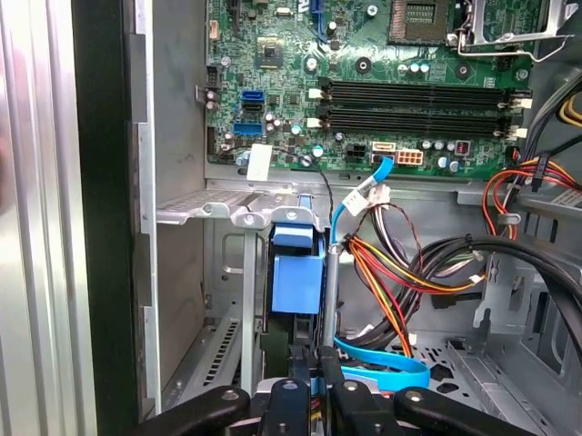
> Depth reading at the surface at <446, 179> in millimeters? Digits only.
291
> distance the surface at <278, 265> and the surface at <100, 333>
Answer in millimeters. Digits only.
80
> distance from camera to the surface at <365, 95> in millimeters? Digits only.
271
> i need the depth for the surface at <100, 333>
Answer in millimeters. Digits only.
150
> The surface at <14, 59> and the surface at <278, 265>: which of them is farther from the lens?
surface at <14, 59>
